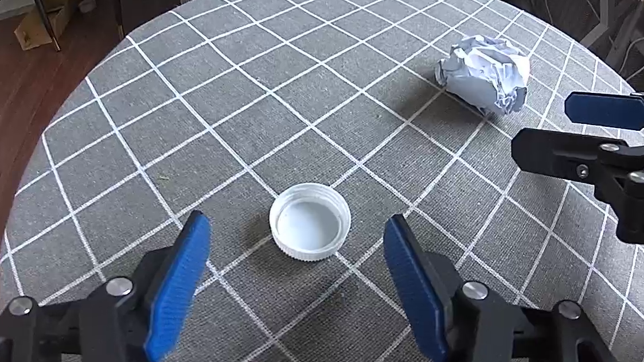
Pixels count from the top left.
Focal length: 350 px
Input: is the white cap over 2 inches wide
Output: No.
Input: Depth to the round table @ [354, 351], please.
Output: 4 inches.
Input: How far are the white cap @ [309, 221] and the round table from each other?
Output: 2 inches.
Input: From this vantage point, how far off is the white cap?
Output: 6 inches.
